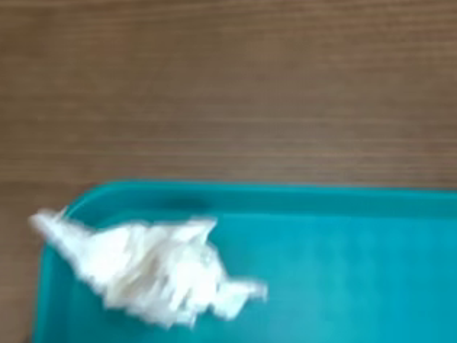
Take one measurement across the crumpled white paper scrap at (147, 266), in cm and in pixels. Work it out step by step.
Real size ≈ 5.0 cm
Opposite edges: (145, 322), (150, 225)
Size in the image = sqrt((150 - 145)^2 + (322 - 225)^2) = 97 px
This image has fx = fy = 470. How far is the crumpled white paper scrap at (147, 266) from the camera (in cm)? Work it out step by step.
Distance from the camera = focal length * real size / size in the image = 470 * 5.0 / 97 = 24.2 cm
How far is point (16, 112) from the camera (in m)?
0.29
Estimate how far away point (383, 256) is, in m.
0.28
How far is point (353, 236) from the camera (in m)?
0.28
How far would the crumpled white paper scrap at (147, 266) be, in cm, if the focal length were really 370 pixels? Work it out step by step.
Distance from the camera = focal length * real size / size in the image = 370 * 5.0 / 97 = 19.1 cm
